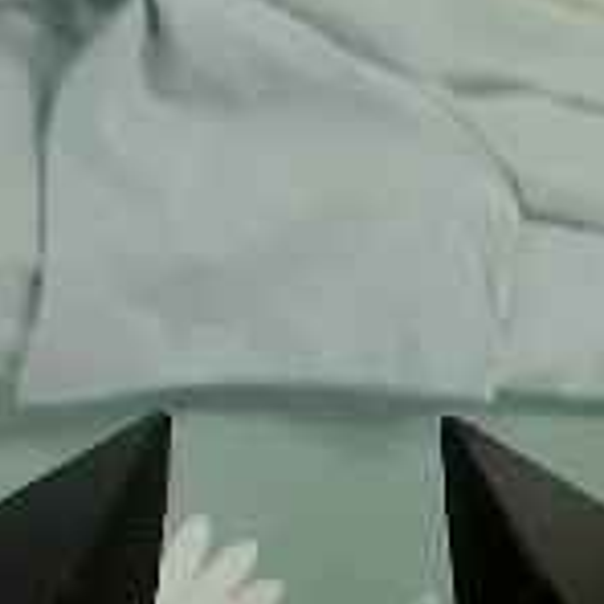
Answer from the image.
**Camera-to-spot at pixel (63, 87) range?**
About 0.323 m.

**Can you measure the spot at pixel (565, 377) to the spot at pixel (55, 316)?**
About 0.217 m.

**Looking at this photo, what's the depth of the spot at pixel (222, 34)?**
About 0.346 m.

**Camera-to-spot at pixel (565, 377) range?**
About 0.416 m.

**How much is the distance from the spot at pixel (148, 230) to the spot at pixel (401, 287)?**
About 0.102 m.

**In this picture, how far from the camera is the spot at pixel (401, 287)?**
About 0.379 m.

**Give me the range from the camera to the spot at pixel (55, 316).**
About 0.322 m.

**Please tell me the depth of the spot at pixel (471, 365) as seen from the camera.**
About 0.394 m.

